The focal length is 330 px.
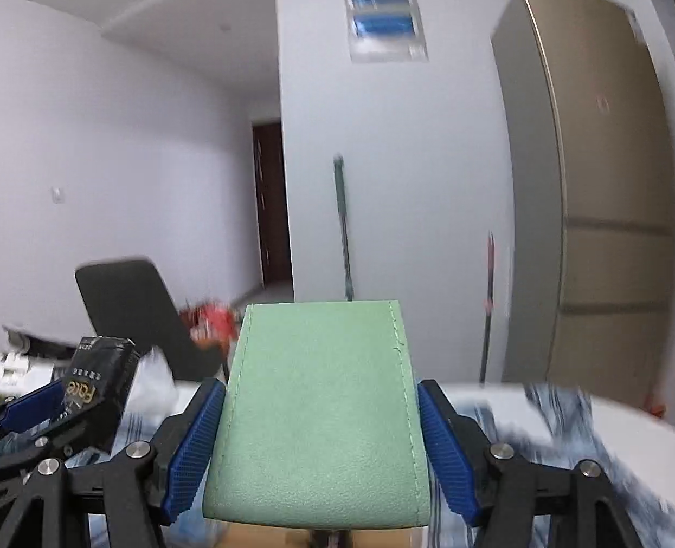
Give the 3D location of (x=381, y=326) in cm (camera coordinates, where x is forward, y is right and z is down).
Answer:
(13.6, 1.8, 2.2)

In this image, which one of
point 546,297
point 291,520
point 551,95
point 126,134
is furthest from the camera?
point 126,134

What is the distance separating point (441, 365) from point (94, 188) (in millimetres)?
2175

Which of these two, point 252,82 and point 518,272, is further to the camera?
point 252,82

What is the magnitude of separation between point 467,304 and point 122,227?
6.906 ft

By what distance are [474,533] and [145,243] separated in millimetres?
2500

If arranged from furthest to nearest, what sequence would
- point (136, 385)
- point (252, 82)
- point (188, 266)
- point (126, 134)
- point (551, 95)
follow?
1. point (252, 82)
2. point (188, 266)
3. point (126, 134)
4. point (551, 95)
5. point (136, 385)

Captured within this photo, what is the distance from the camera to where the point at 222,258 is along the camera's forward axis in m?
3.304

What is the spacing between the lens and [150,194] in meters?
2.176

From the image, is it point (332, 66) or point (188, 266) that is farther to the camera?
point (188, 266)

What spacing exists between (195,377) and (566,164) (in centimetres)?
134.7

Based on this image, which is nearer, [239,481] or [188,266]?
[239,481]

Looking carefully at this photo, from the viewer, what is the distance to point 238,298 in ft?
11.838

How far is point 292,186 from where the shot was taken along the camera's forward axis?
1.367 metres

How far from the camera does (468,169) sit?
123.2cm

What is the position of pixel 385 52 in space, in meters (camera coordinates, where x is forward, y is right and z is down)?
(1.186, 0.217, -0.949)

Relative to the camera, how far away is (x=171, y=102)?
91.41 inches

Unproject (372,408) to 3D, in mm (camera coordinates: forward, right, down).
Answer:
(106, 12, 45)

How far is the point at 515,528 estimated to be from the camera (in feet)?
0.150

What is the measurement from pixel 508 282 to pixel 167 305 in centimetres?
130.2

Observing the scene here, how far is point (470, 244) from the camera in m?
1.286

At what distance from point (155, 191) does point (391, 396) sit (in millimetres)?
2643

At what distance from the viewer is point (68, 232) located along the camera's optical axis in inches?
55.67
